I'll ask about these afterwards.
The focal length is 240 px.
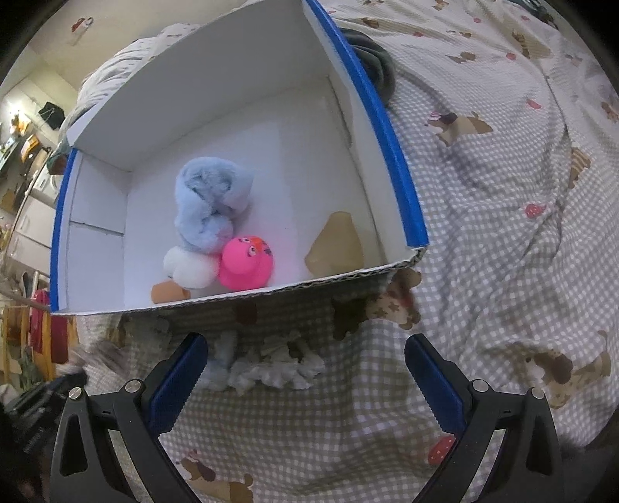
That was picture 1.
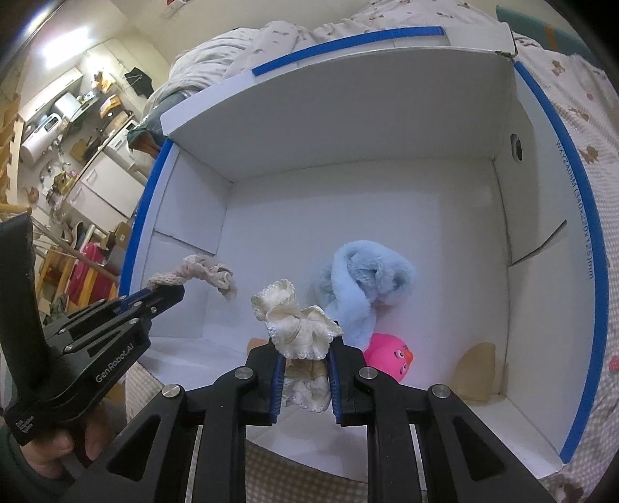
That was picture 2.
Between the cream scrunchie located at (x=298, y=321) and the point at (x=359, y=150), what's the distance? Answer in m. 0.187
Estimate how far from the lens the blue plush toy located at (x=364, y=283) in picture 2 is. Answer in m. 0.140
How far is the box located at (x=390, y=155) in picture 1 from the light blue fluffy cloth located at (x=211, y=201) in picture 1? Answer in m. 0.143
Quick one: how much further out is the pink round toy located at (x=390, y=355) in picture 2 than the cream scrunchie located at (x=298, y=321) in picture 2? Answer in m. 0.040
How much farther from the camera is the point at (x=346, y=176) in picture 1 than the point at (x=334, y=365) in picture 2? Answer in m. 0.101
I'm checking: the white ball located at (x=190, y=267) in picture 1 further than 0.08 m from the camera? yes
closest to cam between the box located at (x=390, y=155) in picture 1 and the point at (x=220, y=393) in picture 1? box located at (x=390, y=155) in picture 1
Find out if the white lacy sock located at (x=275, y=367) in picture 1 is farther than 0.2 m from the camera no
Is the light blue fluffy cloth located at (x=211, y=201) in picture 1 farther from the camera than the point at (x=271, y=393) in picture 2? yes
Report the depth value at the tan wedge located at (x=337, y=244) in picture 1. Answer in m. 0.166
